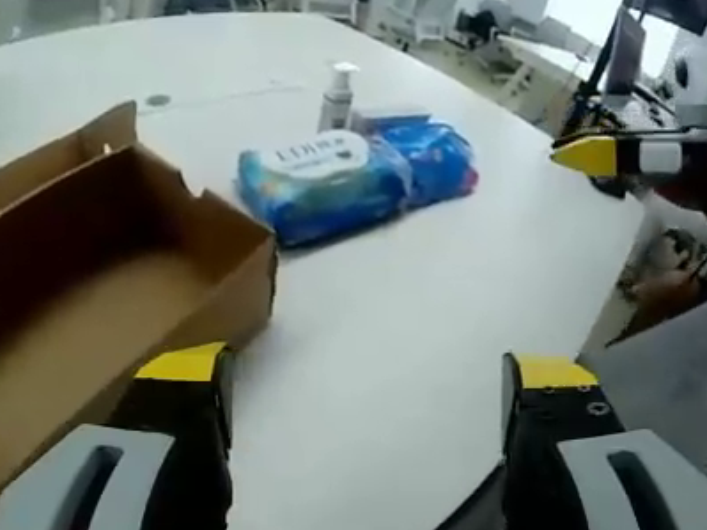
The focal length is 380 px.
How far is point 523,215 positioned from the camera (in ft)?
1.52

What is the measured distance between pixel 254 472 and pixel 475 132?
0.62 meters

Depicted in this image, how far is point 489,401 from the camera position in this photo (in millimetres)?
271

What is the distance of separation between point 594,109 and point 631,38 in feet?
0.92

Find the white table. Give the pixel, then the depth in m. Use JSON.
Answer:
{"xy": [397, 335], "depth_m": 0.300}

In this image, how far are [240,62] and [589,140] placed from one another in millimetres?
636

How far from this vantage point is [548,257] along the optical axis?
0.41 m

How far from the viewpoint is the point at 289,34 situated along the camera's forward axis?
0.82 m

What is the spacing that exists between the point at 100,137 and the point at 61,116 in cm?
21.4

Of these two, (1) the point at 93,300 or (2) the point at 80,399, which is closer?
(2) the point at 80,399

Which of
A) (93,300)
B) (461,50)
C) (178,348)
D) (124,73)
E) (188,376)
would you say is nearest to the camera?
(188,376)

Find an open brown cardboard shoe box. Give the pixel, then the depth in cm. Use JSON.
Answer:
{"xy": [41, 300], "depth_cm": 22.4}

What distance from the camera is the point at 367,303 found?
0.32m

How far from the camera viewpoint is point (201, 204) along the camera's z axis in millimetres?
240

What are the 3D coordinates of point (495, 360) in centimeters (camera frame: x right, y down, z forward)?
(11.8, 8.5, 29.8)

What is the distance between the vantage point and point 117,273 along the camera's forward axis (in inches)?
10.52

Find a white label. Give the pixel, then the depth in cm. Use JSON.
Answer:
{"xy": [314, 155], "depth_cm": 33.4}

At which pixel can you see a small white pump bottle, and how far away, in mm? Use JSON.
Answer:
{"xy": [339, 96], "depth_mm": 390}

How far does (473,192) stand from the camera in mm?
473

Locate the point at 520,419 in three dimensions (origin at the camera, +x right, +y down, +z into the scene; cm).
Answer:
(4.1, 4.1, 8.3)

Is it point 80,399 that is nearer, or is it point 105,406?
point 105,406
